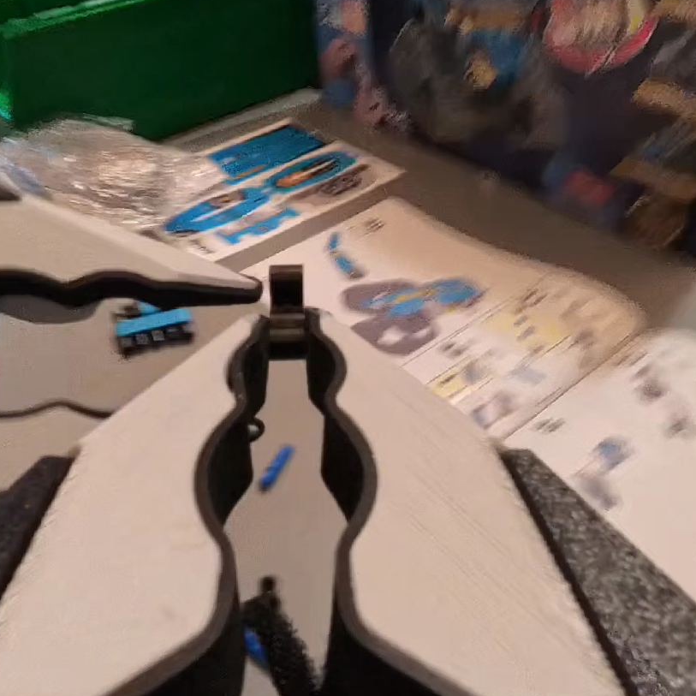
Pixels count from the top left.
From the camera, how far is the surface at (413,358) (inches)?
Approximately 13 in
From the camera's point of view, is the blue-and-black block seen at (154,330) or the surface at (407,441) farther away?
The blue-and-black block seen at (154,330)
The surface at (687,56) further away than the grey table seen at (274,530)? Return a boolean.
True
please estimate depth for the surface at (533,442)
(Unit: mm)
Approximately 297 mm
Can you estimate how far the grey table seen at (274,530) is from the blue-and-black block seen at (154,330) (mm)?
Approximately 137 mm
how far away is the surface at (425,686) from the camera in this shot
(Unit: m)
Approximately 0.06 m
